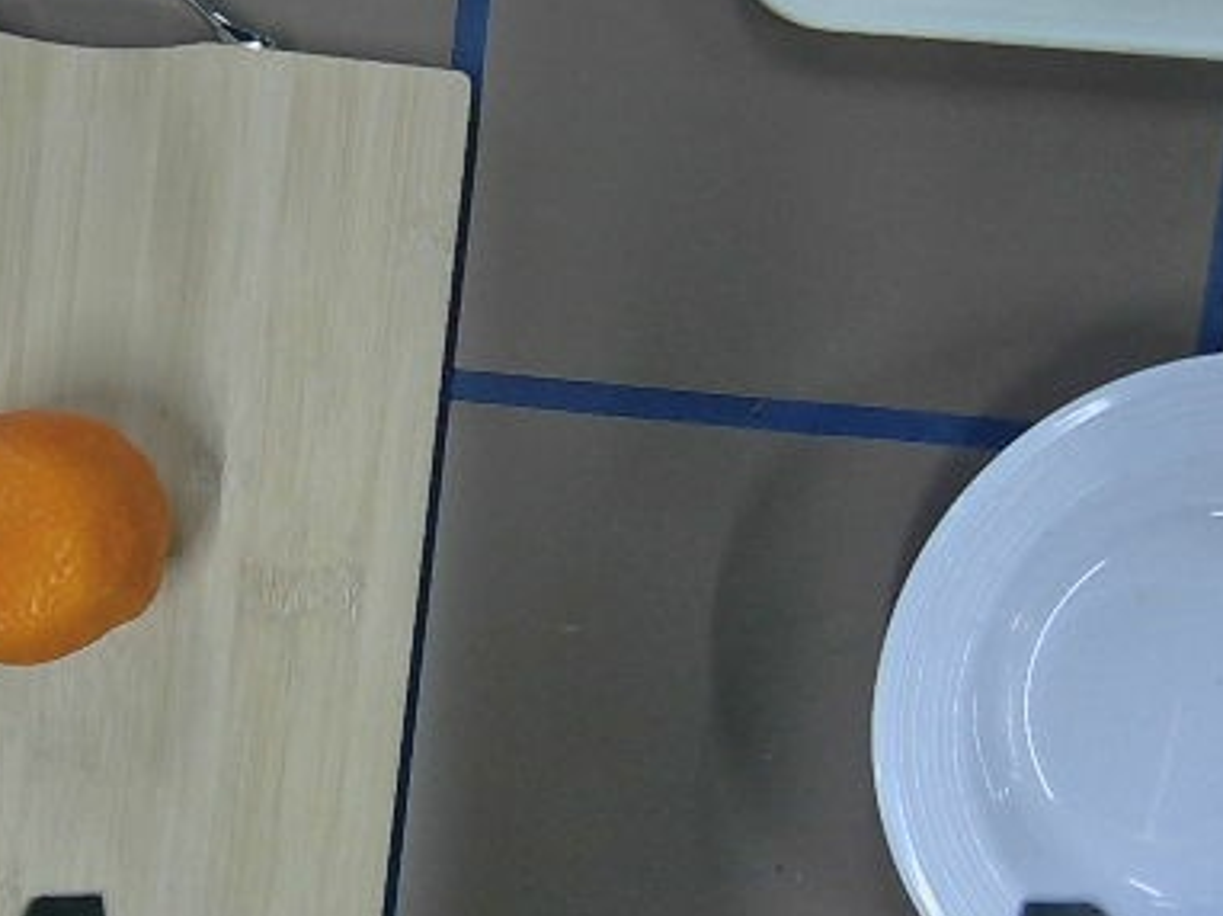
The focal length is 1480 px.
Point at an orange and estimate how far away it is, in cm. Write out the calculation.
Pixel: (33, 536)
Opposite edges: (38, 411), (38, 664)
Span in pixels = 664 − 411 = 253 px
Physical span ≈ 7.3 cm
Distance from the camera = focal length × physical span ÷ span in pixels = 1480 × 7.3 ÷ 253 = 42.7 cm
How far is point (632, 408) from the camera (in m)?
0.468
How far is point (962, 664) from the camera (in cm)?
45.2
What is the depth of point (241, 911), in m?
0.476
